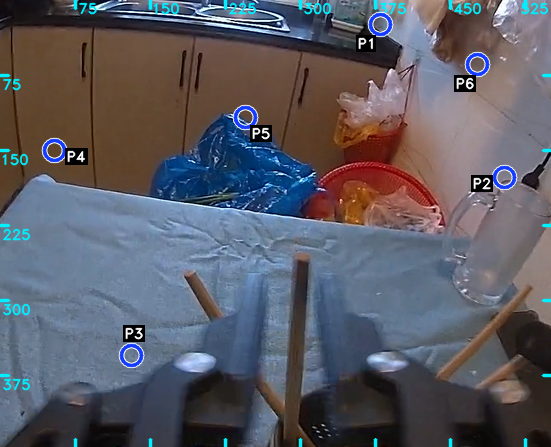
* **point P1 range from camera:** 1422mm
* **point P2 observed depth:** 710mm
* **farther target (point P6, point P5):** point P5
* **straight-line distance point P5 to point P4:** 797mm
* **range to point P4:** 1407mm
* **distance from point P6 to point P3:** 920mm
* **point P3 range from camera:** 330mm
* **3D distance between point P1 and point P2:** 1013mm
